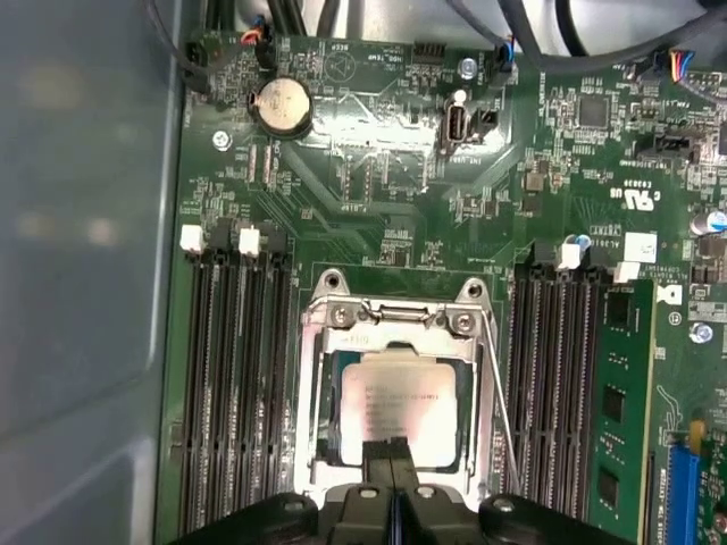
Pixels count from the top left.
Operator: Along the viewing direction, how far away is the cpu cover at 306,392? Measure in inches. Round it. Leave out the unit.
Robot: 7
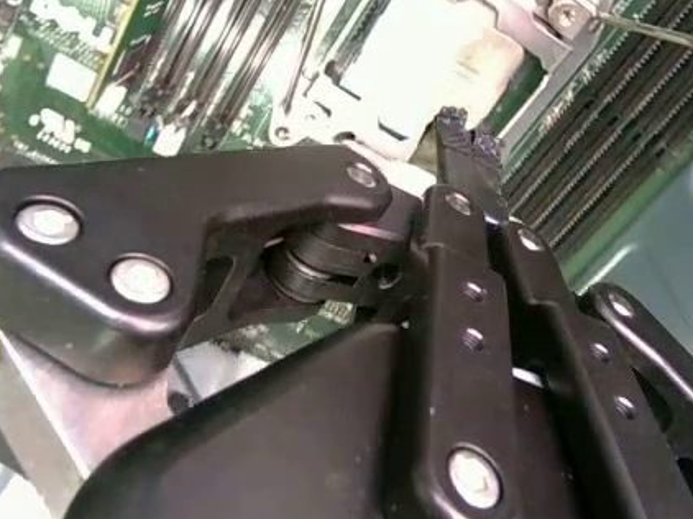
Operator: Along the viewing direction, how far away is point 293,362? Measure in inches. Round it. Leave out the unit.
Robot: 3
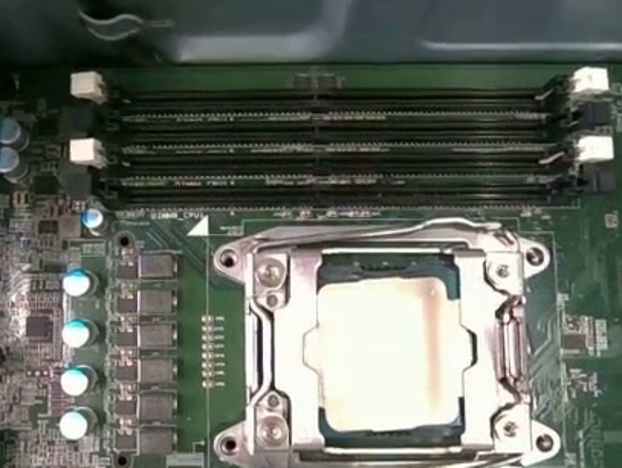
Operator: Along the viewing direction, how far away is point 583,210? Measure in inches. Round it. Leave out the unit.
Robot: 8
